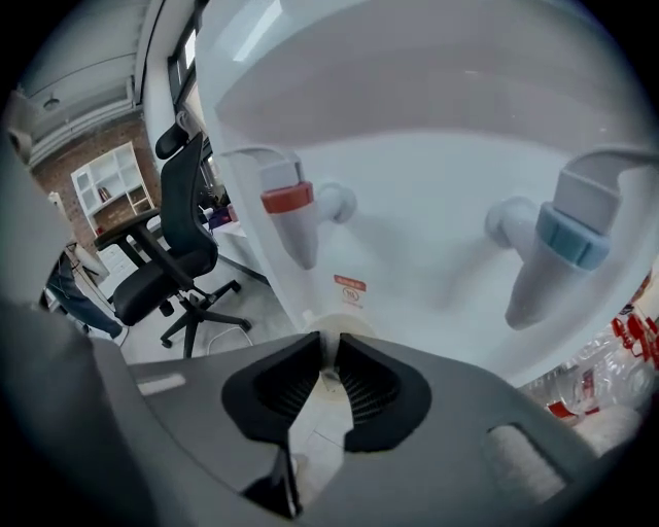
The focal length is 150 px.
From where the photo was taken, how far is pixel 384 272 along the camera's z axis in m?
0.112

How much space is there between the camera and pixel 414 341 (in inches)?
5.27

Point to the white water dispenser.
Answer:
(412, 185)

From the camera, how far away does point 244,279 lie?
109.0cm

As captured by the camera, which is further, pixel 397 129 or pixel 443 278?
pixel 443 278

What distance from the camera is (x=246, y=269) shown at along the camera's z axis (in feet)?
3.673

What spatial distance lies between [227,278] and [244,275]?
0.187 meters

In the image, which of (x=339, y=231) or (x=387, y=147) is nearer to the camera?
(x=387, y=147)

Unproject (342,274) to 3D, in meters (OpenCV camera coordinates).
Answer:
(0.010, 0.013, 0.137)

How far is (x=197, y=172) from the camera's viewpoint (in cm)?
51.0

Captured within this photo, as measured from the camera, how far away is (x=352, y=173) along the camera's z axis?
0.082 m

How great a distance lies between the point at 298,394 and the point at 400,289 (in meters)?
0.099

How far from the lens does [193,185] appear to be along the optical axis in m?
0.512

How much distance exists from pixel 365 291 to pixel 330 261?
1.61 inches

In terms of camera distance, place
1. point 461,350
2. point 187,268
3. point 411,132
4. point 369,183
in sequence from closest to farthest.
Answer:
1. point 411,132
2. point 369,183
3. point 461,350
4. point 187,268

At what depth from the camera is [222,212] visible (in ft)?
3.561

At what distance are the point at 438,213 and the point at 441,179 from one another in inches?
0.68

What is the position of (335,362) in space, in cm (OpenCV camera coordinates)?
(0.3, 7.3, 9.8)
